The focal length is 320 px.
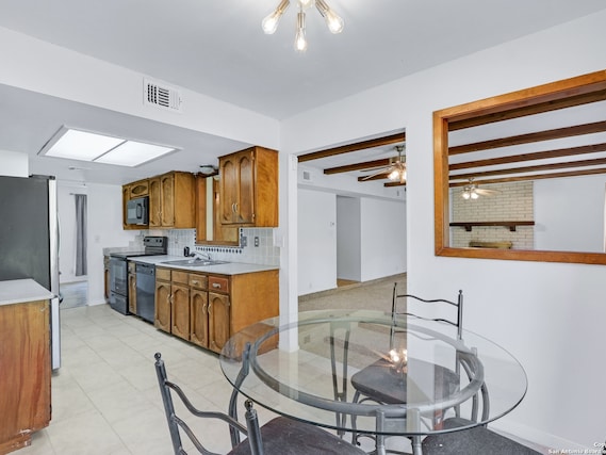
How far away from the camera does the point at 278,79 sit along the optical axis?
2.41 m

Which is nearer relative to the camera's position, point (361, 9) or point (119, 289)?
point (361, 9)

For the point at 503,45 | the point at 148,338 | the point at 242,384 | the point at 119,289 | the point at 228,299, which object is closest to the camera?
the point at 242,384

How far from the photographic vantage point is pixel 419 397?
1.27 metres

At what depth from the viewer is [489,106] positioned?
79.6 inches

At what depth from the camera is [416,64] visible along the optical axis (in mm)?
2224

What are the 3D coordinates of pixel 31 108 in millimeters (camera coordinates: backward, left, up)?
(-2093, 1800, 790)

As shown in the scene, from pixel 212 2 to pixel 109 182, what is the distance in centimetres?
475

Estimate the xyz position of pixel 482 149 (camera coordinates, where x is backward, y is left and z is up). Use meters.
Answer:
(-3.90, -2.17, 0.94)

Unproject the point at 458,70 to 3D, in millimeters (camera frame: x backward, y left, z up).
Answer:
(-2153, -1036, 1044)

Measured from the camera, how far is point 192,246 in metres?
4.78

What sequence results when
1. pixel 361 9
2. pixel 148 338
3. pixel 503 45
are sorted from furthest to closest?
pixel 148 338 → pixel 503 45 → pixel 361 9

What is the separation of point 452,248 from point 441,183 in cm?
45

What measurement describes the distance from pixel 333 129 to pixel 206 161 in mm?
1715

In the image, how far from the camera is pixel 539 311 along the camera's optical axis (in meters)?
1.86

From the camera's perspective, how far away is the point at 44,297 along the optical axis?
6.17 ft

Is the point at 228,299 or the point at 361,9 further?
the point at 228,299

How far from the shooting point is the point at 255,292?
321 centimetres

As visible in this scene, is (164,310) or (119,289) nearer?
(164,310)

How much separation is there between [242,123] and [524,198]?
21.6 ft

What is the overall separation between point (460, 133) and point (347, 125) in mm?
1533

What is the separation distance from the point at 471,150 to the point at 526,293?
259cm

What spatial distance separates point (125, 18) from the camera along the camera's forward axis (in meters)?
1.69
